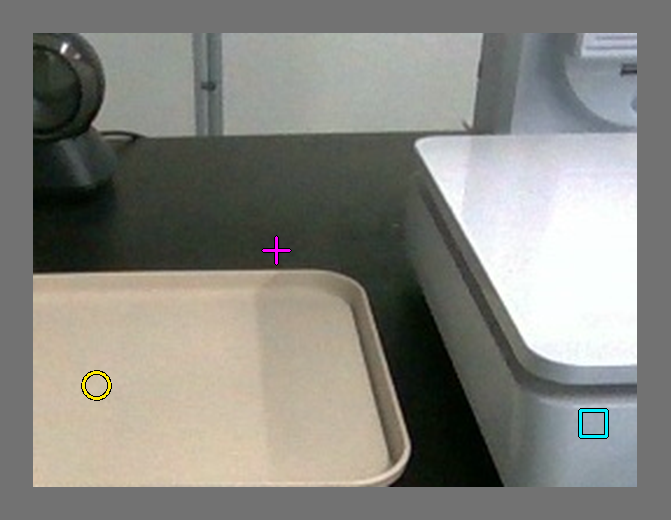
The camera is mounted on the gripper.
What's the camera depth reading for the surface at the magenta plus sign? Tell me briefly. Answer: 0.665 m or so.
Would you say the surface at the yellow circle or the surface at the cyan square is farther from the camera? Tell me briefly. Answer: The surface at the yellow circle is further away.
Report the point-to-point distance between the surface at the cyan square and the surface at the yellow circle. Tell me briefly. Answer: Around 0.260 m, point to point.
